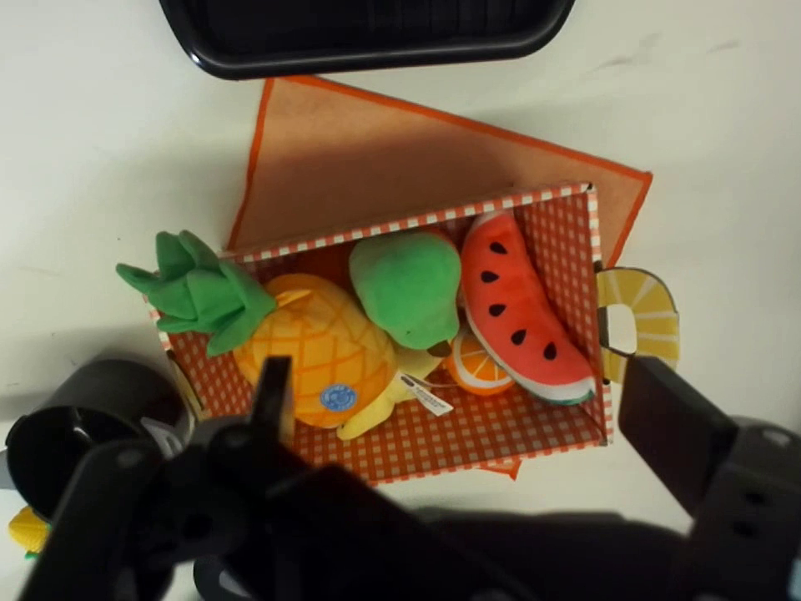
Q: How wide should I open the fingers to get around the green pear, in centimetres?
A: about 5.7 centimetres
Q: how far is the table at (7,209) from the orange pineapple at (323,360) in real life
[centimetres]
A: about 26.9 centimetres
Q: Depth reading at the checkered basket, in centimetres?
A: about 42.4 centimetres
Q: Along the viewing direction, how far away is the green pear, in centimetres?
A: about 33.7 centimetres
